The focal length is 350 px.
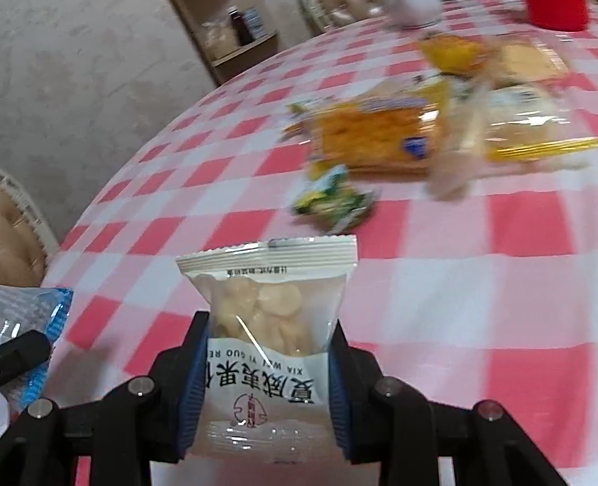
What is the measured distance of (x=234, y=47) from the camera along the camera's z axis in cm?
106.7

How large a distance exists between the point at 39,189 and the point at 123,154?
1.360ft

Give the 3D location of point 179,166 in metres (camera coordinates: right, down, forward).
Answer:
(-0.171, -0.110, 0.470)

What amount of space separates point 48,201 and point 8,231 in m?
0.543

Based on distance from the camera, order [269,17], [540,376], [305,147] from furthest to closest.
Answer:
[269,17], [305,147], [540,376]

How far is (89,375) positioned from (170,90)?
1030mm

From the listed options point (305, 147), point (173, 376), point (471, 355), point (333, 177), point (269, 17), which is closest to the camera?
point (173, 376)

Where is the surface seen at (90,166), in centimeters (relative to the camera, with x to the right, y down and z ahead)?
(-76.6, -28.4, 109.5)

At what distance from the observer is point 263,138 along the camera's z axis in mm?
425

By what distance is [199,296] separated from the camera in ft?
0.809

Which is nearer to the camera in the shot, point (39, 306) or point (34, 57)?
point (39, 306)

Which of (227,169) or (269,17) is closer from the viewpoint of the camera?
(227,169)

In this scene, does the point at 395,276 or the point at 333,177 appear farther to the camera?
the point at 333,177

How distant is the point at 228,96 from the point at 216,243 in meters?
0.498

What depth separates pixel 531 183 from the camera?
0.202m

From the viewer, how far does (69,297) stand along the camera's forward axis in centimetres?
16.6

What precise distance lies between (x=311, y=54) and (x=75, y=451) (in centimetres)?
80.4

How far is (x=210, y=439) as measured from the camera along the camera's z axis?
8.9cm

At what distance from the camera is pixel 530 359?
12.8 centimetres

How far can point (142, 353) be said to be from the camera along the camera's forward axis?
22.2cm

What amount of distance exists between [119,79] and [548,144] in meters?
1.175

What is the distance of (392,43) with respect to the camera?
55.9 cm

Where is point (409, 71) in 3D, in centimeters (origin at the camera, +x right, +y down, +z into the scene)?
(16.1, -23.9, 43.0)
